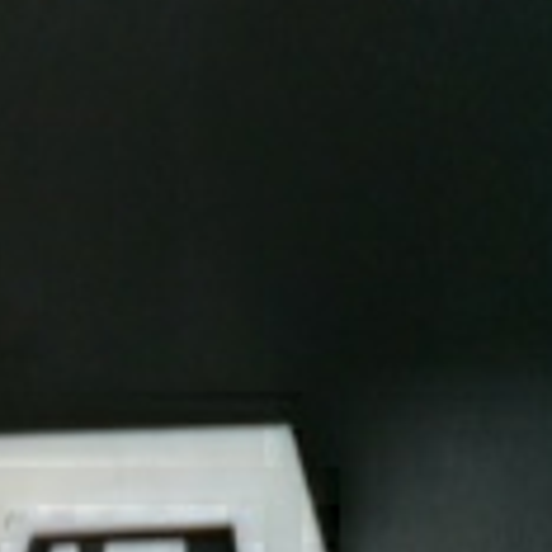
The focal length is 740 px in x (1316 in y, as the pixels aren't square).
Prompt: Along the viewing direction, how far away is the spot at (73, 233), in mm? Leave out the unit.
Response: 90

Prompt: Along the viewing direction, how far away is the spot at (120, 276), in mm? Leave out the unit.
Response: 91

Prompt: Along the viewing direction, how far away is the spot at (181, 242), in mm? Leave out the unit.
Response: 91

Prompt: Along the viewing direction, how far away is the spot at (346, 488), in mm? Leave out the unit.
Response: 97

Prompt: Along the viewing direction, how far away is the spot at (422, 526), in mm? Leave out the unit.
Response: 98

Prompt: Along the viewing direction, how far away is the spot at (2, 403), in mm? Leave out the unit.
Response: 91

